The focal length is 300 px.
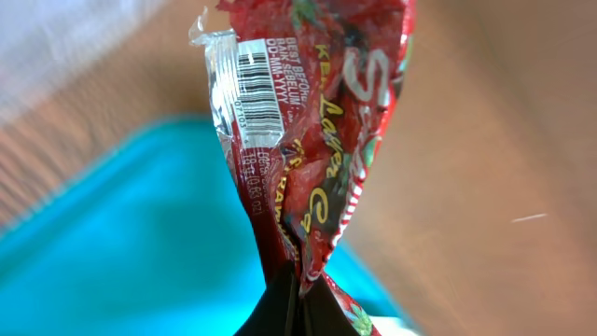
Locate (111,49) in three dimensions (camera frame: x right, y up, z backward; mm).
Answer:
(-115, 73, -184)

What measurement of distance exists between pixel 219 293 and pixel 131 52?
0.535ft

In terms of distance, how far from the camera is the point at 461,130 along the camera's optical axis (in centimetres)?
26.2

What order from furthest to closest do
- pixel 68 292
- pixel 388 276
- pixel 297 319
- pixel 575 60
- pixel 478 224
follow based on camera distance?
pixel 575 60 → pixel 478 224 → pixel 388 276 → pixel 68 292 → pixel 297 319

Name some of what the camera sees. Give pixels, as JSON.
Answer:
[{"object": "red-and-white wrapper", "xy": [317, 111]}]

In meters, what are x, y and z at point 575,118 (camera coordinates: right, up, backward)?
(0.280, 0.052, -0.305)

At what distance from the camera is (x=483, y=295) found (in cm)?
26.2

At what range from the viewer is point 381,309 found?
0.732 ft

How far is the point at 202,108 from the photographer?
20.0 cm

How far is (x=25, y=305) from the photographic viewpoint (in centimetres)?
16.5

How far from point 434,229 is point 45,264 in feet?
0.88

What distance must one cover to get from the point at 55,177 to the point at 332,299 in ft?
0.60

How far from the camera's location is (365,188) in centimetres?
23.3

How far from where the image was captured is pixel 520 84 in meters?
0.28

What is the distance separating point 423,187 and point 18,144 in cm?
27.4

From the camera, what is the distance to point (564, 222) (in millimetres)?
294

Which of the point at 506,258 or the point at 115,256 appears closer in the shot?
the point at 115,256

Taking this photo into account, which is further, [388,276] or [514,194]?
[514,194]
